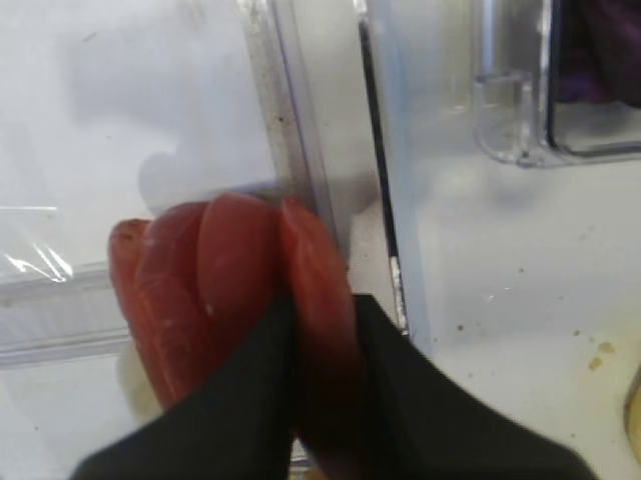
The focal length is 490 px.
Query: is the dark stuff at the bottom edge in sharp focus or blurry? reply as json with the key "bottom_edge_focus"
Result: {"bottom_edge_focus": "blurry"}
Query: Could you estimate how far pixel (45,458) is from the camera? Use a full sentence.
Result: The depth of pixel (45,458) is 0.218 meters.
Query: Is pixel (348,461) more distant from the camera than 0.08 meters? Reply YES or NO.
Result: YES
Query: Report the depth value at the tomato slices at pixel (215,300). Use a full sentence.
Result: Seen from the camera, the tomato slices at pixel (215,300) lies at a depth of 0.117 meters.
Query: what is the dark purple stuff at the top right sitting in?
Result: a clear plastic container
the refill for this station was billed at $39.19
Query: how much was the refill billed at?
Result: $39.19
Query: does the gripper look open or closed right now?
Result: mostly closed
